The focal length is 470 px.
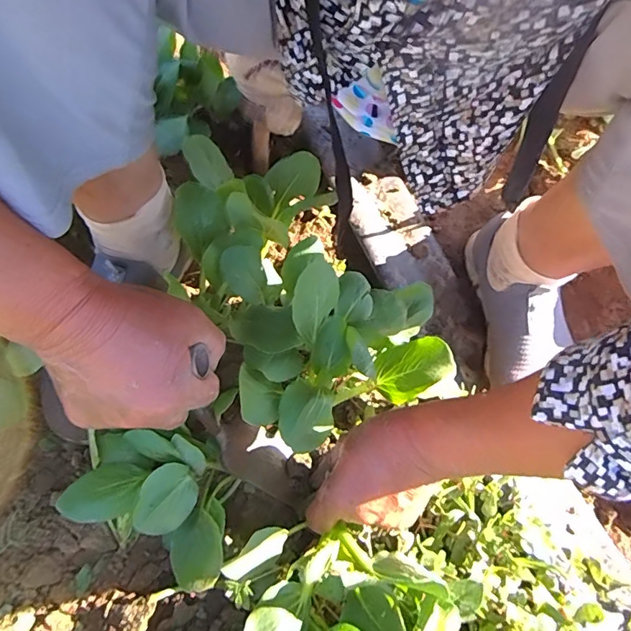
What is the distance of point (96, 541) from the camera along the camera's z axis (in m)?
0.38

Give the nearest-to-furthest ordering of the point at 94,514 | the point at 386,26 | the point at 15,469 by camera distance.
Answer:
the point at 386,26 < the point at 94,514 < the point at 15,469

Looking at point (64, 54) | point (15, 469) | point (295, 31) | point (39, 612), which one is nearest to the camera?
point (64, 54)

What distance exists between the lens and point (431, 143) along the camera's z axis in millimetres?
329

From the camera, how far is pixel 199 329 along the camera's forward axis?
0.31 m

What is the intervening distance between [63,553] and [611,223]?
46.7 cm

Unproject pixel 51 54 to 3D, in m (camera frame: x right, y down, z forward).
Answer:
(-0.112, -0.111, 0.200)

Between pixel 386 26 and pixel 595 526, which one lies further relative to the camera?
pixel 595 526

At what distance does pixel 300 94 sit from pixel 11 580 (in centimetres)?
41.9

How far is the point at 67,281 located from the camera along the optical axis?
0.26 metres

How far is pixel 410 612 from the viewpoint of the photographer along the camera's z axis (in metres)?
0.32

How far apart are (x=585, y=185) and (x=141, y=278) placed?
35.8 centimetres

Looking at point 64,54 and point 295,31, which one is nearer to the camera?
point 64,54

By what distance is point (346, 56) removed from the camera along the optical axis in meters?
0.27

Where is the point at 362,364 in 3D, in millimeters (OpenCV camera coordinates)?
(37, 39, 372)

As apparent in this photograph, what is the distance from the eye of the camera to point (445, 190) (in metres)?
0.36

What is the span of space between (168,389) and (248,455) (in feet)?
0.47

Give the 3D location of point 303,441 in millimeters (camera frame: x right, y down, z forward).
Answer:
(-9, 97, 364)

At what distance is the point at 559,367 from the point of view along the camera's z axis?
0.868ft

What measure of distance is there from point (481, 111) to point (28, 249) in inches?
11.13

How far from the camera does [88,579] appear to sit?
370mm

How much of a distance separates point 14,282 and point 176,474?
190 millimetres

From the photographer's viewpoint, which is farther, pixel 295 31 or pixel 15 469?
pixel 15 469
